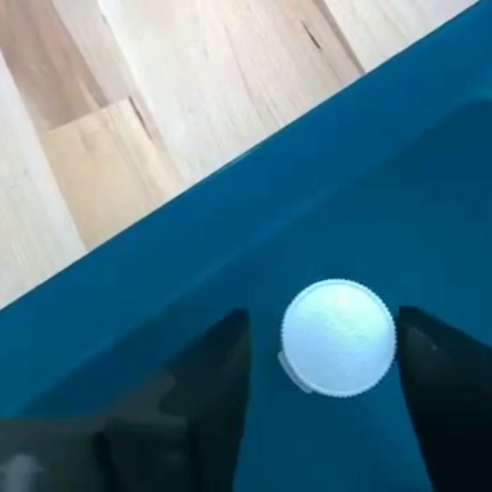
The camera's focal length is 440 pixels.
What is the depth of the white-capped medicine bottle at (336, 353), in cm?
10.4
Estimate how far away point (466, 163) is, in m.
0.19
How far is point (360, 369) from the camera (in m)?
0.10
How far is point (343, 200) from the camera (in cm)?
18.0
